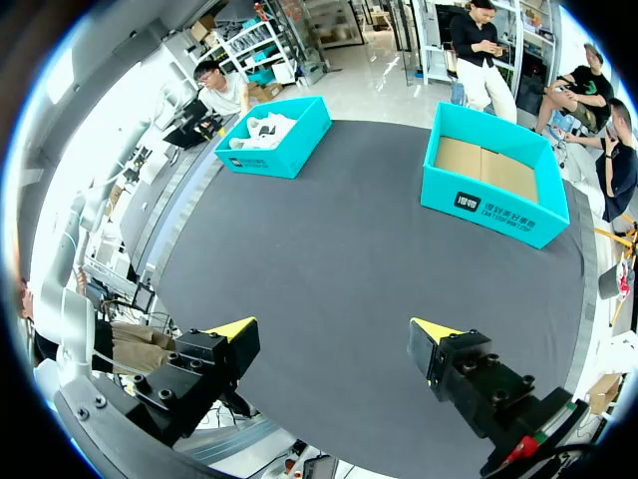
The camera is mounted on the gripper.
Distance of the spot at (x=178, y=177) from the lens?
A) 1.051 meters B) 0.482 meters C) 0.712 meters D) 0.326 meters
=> A
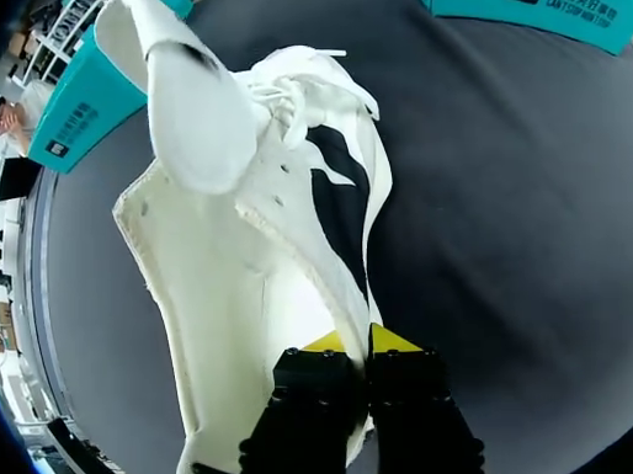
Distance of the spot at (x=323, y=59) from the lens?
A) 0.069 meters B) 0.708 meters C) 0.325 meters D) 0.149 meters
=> D
